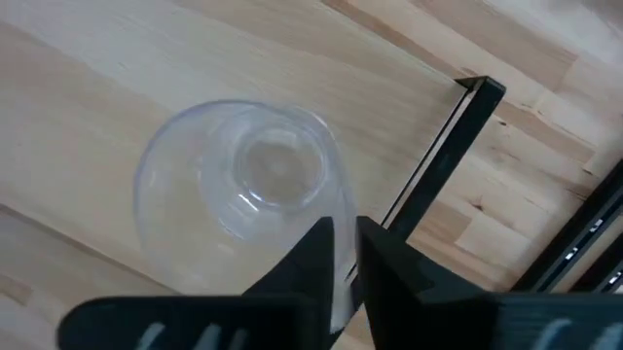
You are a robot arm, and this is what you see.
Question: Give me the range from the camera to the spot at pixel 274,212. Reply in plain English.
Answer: The z-distance from the camera to the spot at pixel 274,212 is 0.180m.

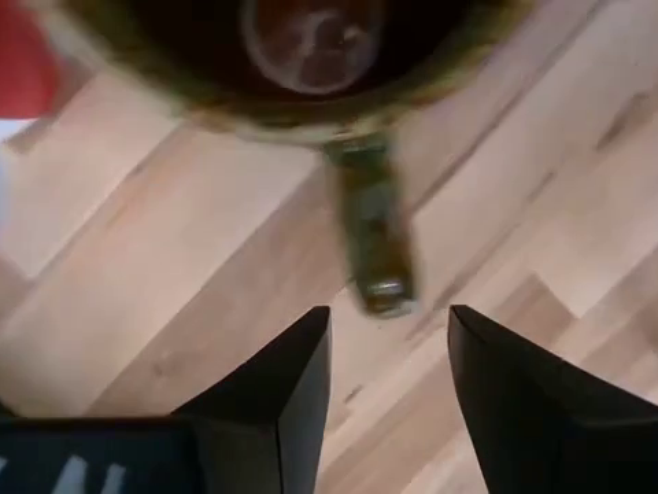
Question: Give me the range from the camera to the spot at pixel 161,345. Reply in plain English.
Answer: The z-distance from the camera to the spot at pixel 161,345 is 0.202m.

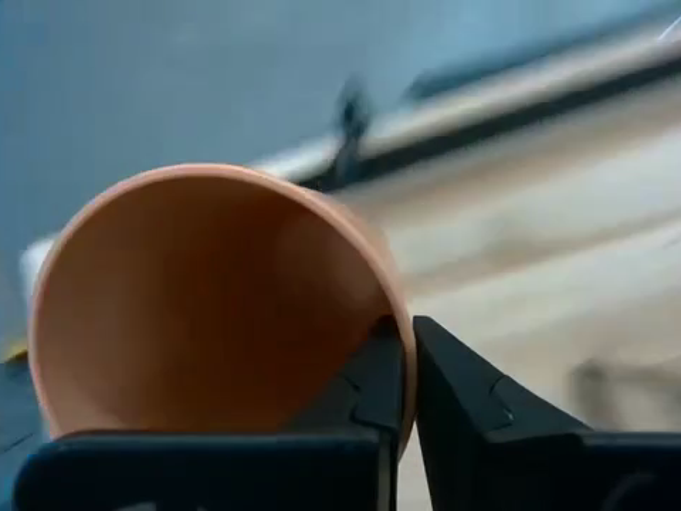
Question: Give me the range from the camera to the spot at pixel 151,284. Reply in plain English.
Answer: The z-distance from the camera to the spot at pixel 151,284 is 0.137m.

